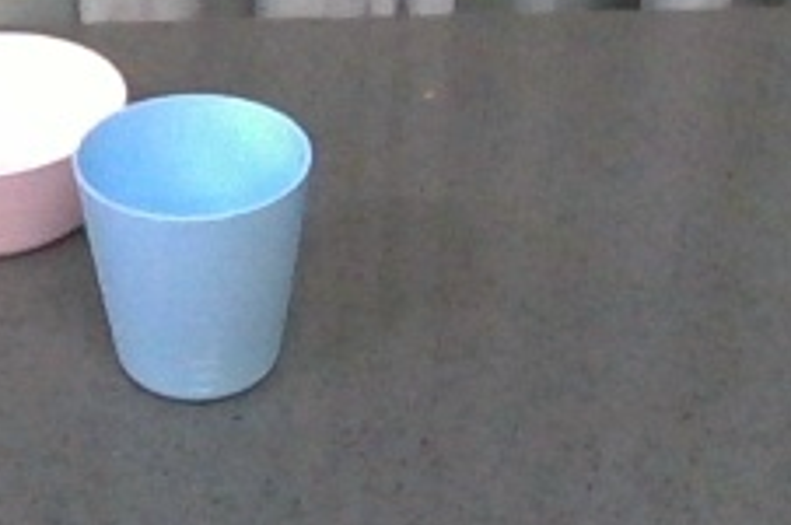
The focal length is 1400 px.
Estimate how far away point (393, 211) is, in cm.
57.4
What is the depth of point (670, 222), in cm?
56.5
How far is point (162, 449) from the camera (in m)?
0.452
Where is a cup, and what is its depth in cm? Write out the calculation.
Pixel: (194, 180)
Endpoints: (192, 96), (192, 400)
Size in pixels = 400 − 96 = 304 px
Physical size ≈ 10.4 cm
Depth = focal length × physical size ÷ size in pixels = 1400 × 10.4 ÷ 304 = 47.9 cm
